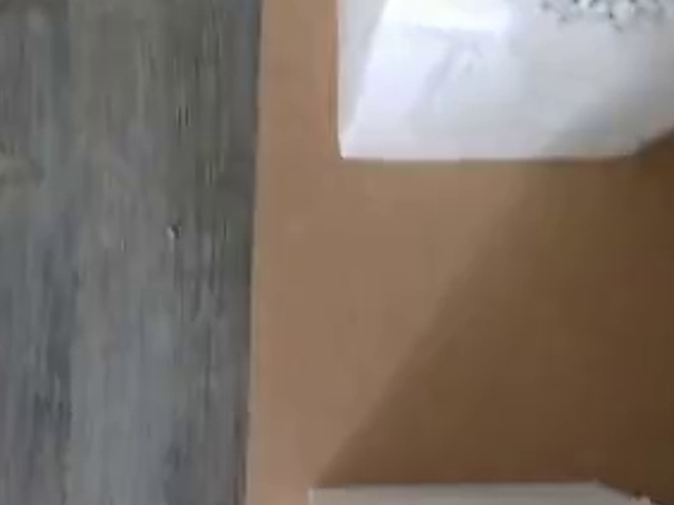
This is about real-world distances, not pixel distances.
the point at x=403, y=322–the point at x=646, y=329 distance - 2.1 in
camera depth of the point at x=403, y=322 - 12.8 in
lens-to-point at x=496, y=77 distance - 8.5 in
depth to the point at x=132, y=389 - 15.5 in
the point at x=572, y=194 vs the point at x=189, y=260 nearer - the point at x=572, y=194
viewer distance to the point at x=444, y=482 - 12.7 in
